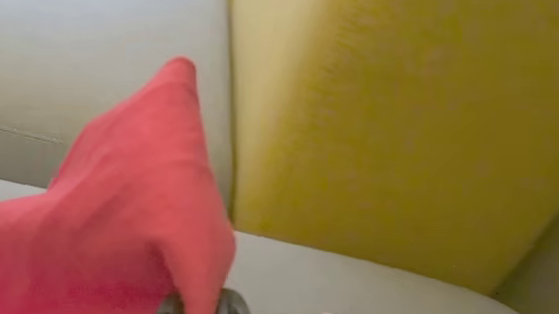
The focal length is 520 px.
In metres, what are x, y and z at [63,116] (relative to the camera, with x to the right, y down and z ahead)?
(-0.237, -0.046, 0.556)

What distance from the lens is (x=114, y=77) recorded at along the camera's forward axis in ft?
2.11

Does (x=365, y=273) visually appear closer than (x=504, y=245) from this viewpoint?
Yes

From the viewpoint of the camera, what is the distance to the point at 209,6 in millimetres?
1129

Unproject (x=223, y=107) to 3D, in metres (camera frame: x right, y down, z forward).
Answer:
(-0.079, -0.068, 0.741)

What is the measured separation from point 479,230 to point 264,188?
21.9 centimetres

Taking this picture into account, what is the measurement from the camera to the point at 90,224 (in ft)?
0.38

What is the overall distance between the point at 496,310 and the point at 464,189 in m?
0.12

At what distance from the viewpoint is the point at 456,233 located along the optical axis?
558mm

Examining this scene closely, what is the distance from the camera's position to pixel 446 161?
517mm

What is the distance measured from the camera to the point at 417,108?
495 mm

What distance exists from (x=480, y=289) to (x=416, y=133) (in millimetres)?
213

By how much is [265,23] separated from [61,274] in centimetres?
65.8

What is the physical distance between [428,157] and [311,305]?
208 mm

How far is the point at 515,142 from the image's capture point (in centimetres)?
51.3

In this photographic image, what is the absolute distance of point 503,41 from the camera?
47.1 cm

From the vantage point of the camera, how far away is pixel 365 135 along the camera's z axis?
507 mm

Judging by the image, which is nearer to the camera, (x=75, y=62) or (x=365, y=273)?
(x=365, y=273)

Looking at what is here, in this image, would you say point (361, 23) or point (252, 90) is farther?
point (252, 90)

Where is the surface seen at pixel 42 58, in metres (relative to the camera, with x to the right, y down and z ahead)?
(-0.289, -0.122, 0.619)

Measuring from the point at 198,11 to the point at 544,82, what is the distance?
70.9 centimetres
